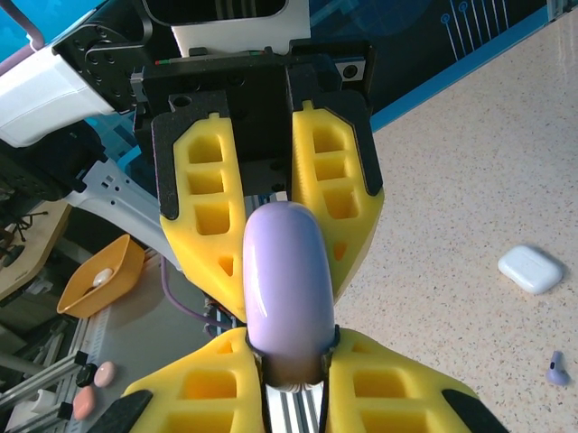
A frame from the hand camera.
Query: The case at pixel (531, 270) closer than 0.82 m to the lens? Yes or no?
Result: yes
Query: The spot at pixel (189, 206) closer than 0.05 m to the lens? Yes or no?
Result: no
Query: The spot at pixel (490, 215) closer than 0.23 m to the lens? Yes or no?
Result: no
Query: The spot at pixel (161, 93) closer than 0.3 m to the lens? Yes or no?
Result: yes
Query: The spot at pixel (512, 142) closer than 0.9 m to the lens? Yes or no?
Result: yes
Query: The spot at pixel (350, 144) closer than 0.07 m to the lens? Yes or no?
Result: no
